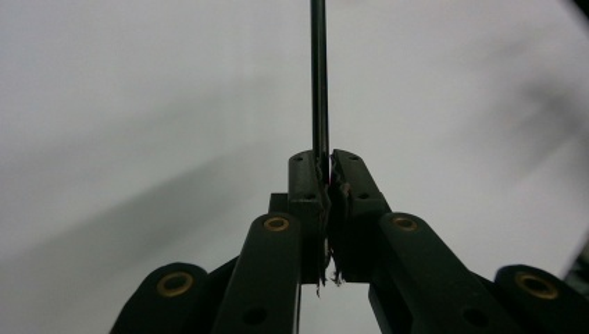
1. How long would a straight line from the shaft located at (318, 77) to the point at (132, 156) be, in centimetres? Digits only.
11.4
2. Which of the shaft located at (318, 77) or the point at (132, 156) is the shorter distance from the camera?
shaft located at (318, 77)
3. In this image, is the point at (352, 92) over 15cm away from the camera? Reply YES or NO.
YES.
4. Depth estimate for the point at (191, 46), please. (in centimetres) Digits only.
19.9
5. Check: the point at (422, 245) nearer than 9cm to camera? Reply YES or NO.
YES.
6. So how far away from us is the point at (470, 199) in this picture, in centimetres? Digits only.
24.1
